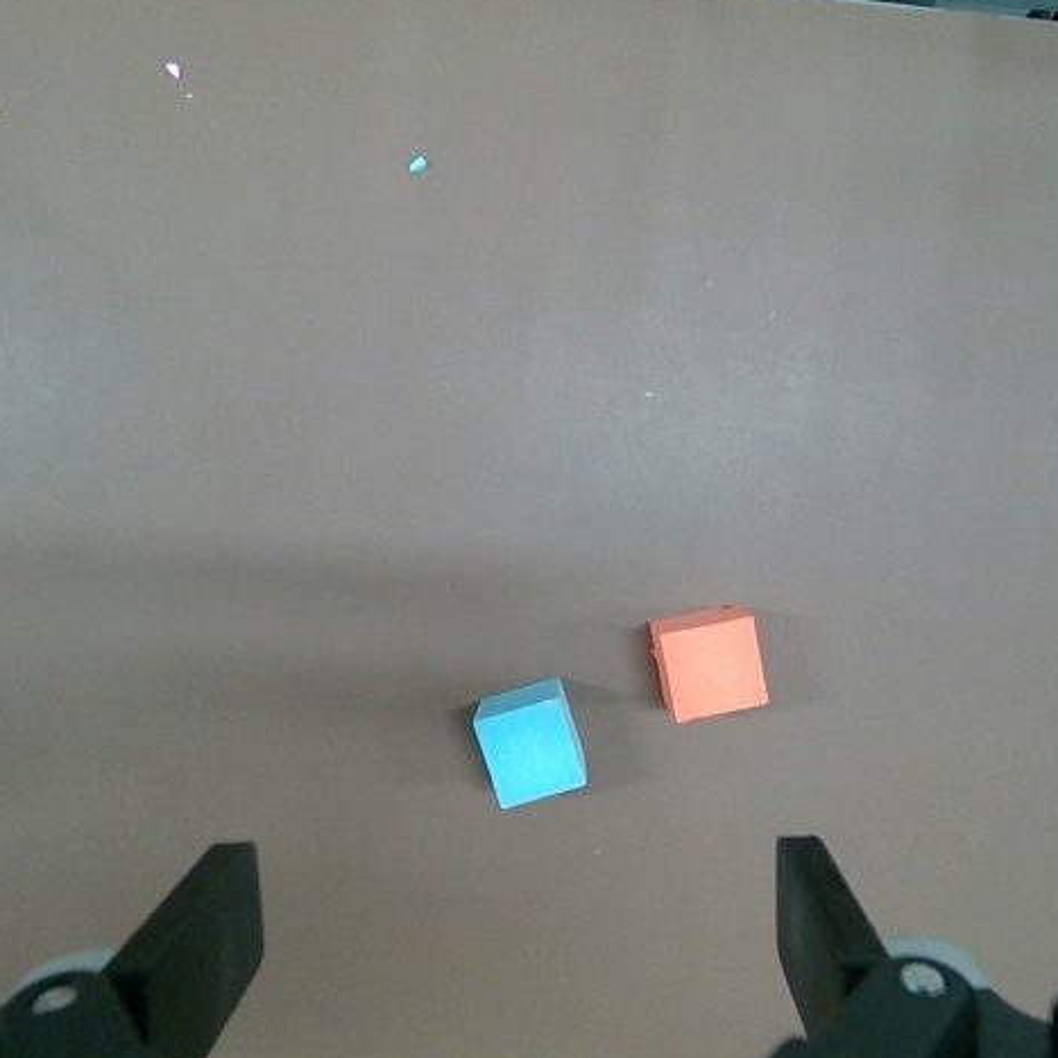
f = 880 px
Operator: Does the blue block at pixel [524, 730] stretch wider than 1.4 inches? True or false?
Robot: true
